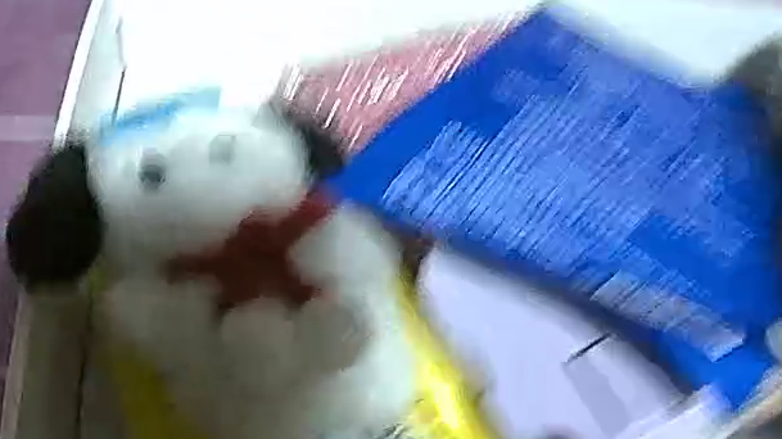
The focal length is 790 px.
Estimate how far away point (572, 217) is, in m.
0.166
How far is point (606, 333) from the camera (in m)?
0.150
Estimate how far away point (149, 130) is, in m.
0.141
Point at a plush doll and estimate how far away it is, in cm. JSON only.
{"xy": [244, 285], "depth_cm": 12.3}
